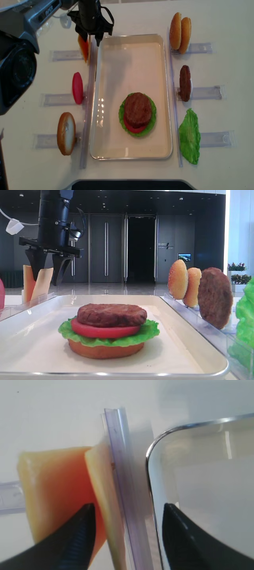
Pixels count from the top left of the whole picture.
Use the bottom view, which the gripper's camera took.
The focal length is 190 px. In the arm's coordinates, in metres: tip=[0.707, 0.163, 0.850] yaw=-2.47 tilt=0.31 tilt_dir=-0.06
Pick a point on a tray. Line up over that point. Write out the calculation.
Tray: at (153, 483)
Going straight down, the gripper lands at: (129, 511)
Error right in the image ~ 0.010 m
Error up in the image ~ 0.003 m
Image right, in the arm's axes = (cos(yaw), sin(yaw)) = (cos(-2.47), sin(-2.47)) = (-0.783, -0.622)
Image up, in the arm's axes = (-sin(yaw), cos(yaw)) = (0.622, -0.783)
Move = error right * image right + error up * image up = 0.010 * (-0.783, -0.622) + 0.003 * (0.622, -0.783) = (-0.006, -0.009) m
New position = tip + move = (0.707, 0.163) + (-0.006, -0.009) = (0.701, 0.154) m
Distance to move = sqrt((-0.006)**2 + (-0.009)**2) = 0.011 m
Lined up to begin with (within 0.02 m)? 0.011 < 0.02, so yes
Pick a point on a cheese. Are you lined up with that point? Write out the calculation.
Cheese: at (60, 510)
Going straight down, the gripper lands at: (129, 511)
Error right in the image ~ -0.035 m
Error up in the image ~ 0.006 m
Image right, in the arm's axes = (cos(yaw), sin(yaw)) = (cos(-2.47), sin(-2.47)) = (-0.783, -0.622)
Image up, in the arm's axes = (-sin(yaw), cos(yaw)) = (0.622, -0.783)
Move = error right * image right + error up * image up = -0.035 * (-0.783, -0.622) + 0.006 * (0.622, -0.783) = (0.031, 0.017) m
New position = tip + move = (0.707, 0.163) + (0.031, 0.017) = (0.738, 0.180) m
Distance to move = sqrt(0.031**2 + 0.017**2) = 0.035 m
Lined up (within 0.02 m)? 0.035 >= 0.02, so no
